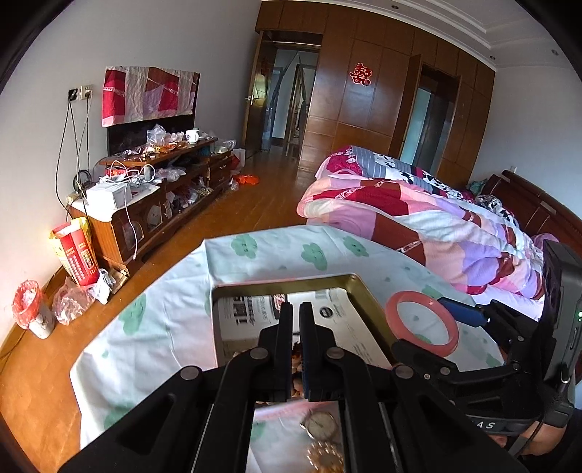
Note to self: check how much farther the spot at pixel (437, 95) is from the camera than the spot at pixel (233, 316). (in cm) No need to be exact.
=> around 208 centimetres
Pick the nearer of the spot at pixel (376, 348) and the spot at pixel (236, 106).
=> the spot at pixel (376, 348)
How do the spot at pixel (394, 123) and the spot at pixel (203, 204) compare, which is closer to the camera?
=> the spot at pixel (203, 204)
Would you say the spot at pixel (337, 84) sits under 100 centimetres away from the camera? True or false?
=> false
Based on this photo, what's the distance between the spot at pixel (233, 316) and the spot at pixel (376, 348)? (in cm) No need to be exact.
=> around 18 centimetres
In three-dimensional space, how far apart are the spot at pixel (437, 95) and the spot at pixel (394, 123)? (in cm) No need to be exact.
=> around 121 centimetres
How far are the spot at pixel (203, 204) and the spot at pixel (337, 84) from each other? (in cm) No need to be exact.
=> around 229 centimetres
